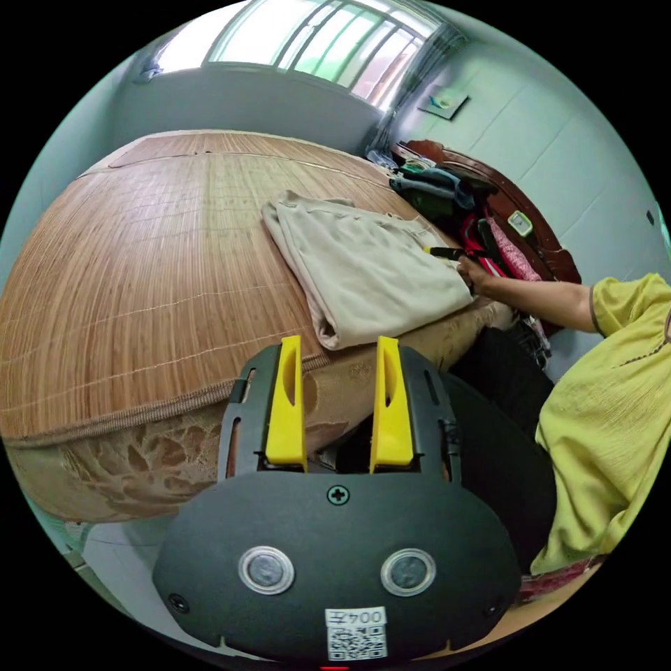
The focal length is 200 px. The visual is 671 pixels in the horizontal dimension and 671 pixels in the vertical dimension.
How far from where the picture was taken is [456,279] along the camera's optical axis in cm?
41.3

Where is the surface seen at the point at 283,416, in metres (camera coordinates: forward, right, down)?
(0.073, -0.022, 0.029)

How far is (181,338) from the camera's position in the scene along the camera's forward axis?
0.520 ft

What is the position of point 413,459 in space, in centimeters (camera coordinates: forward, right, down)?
(6.2, 2.7, 4.2)

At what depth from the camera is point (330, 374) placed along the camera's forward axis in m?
0.218

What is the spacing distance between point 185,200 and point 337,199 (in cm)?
34.4

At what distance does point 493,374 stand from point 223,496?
23.73 inches

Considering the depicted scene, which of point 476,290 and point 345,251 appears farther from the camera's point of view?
point 476,290

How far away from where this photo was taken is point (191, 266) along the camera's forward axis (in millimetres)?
199

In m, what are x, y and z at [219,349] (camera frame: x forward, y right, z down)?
(0.172, -0.114, 0.006)

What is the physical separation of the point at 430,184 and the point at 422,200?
114 mm

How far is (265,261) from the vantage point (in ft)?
0.829

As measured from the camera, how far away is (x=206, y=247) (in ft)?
0.730

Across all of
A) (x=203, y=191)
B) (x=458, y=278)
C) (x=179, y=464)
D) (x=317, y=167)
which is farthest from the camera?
(x=317, y=167)

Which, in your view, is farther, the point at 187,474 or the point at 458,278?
the point at 458,278

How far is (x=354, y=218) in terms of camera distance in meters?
0.398

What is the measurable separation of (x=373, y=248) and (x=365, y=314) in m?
0.176

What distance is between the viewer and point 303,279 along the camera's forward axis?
242 millimetres

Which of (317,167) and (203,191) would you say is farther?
(317,167)

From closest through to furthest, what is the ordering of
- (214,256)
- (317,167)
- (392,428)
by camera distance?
(392,428) < (214,256) < (317,167)

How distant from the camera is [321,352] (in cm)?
22.0

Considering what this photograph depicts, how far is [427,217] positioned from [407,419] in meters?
1.163

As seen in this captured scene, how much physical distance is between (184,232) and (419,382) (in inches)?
13.94
